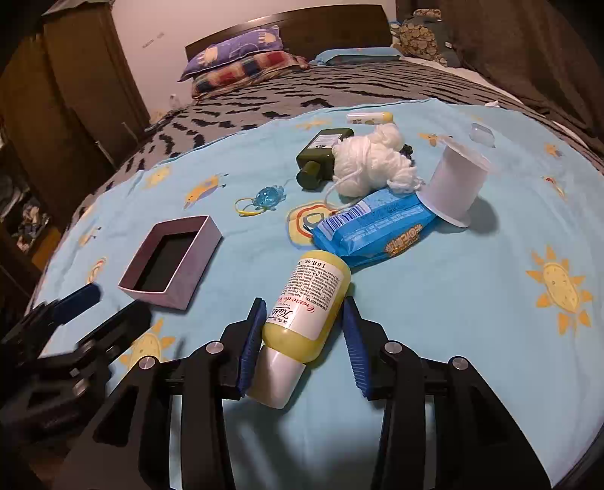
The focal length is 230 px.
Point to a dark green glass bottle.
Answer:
(321, 156)

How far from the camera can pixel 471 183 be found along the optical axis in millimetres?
106

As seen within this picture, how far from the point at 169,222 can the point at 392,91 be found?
20.50 inches

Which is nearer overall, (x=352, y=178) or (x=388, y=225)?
(x=388, y=225)

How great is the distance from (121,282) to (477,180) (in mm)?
269

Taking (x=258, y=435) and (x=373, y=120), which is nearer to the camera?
(x=258, y=435)

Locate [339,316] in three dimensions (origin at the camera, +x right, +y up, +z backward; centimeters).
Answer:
(2.0, -3.5, -11.6)

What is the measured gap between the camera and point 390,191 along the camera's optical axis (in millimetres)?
147

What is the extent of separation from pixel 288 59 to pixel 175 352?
137.3 centimetres

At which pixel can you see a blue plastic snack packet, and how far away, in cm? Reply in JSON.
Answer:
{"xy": [374, 222], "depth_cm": 13.2}

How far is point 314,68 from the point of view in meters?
0.99

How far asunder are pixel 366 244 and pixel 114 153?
158.9 centimetres

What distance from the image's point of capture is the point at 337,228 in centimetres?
13.9

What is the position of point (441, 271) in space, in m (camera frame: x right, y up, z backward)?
(0.080, -0.013, -0.114)

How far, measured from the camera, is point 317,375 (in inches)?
3.87

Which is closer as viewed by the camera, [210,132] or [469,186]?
[469,186]

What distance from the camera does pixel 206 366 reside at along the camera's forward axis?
6.6 cm

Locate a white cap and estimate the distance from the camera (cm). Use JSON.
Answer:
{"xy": [277, 378], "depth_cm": 8.9}

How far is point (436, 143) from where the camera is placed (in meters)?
0.20

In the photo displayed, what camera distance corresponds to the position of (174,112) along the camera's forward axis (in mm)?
1321
